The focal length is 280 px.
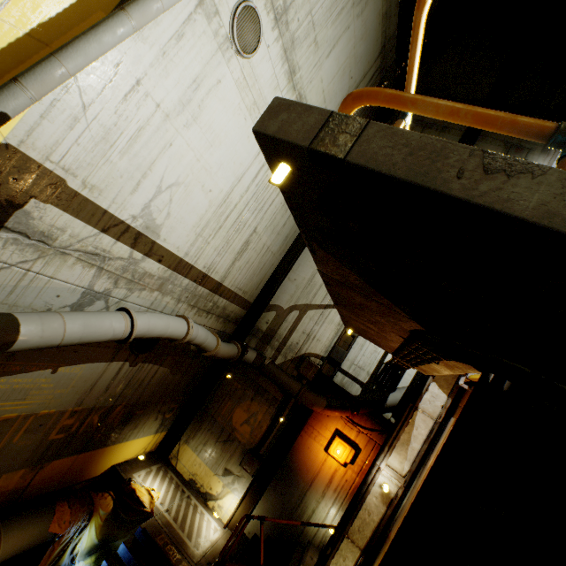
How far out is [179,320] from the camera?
6016 mm

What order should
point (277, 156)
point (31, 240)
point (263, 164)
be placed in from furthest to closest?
point (263, 164), point (31, 240), point (277, 156)

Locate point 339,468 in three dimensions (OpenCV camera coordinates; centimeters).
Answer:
(169, 557, 851)

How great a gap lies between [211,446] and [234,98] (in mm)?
10302

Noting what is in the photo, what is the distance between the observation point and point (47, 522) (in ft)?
18.6

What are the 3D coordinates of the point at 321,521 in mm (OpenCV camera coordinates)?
(1118, 6928, 8227)

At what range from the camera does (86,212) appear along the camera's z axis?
4555 millimetres

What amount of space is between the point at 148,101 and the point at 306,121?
14.6 feet

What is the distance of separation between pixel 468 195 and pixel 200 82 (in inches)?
222

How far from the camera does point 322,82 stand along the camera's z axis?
786 centimetres

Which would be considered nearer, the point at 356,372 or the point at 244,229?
the point at 244,229

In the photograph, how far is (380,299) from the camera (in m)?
2.79

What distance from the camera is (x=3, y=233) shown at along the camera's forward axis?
3846mm

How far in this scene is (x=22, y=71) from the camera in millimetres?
3289

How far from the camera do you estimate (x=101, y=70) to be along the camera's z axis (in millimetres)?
3863

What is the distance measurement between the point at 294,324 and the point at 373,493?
5.42 m

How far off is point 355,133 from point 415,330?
248 cm

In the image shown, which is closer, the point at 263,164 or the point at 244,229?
the point at 263,164

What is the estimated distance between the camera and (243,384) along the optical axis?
1010cm

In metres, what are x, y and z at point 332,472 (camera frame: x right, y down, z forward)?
(1.48, 5.71, 8.52)

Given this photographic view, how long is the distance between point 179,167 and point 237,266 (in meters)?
3.74

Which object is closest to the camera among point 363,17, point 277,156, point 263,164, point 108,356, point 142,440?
point 277,156

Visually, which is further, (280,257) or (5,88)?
(280,257)
